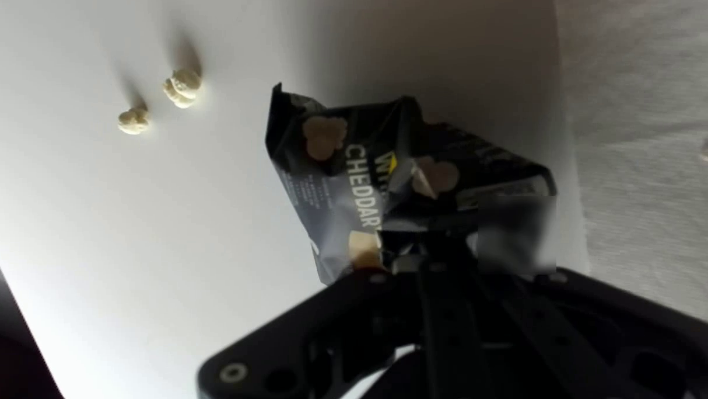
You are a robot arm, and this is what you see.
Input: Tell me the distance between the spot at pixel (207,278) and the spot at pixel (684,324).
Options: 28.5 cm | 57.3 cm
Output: 28.5 cm
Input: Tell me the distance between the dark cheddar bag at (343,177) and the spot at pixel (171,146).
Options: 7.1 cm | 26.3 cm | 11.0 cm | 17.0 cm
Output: 17.0 cm
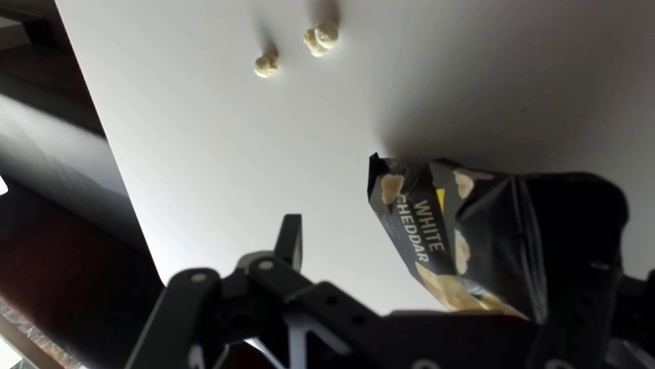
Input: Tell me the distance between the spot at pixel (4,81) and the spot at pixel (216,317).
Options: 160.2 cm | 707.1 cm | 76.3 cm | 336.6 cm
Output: 160.2 cm
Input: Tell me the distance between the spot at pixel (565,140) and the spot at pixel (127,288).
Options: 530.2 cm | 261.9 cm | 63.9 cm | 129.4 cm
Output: 129.4 cm
